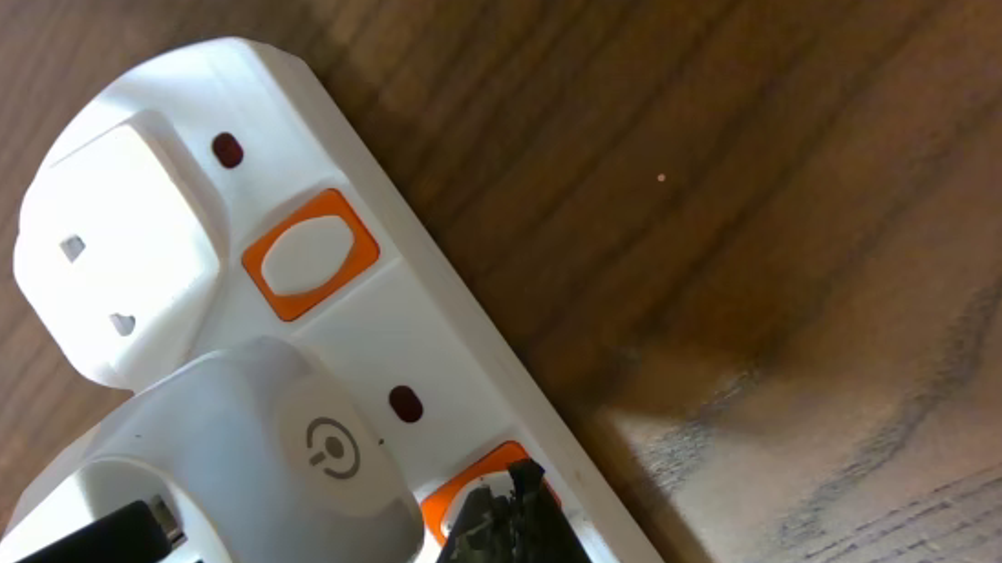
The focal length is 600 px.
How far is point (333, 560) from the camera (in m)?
0.080
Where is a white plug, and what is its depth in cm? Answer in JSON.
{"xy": [119, 265], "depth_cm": 11.2}
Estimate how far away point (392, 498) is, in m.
0.088
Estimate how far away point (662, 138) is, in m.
0.108
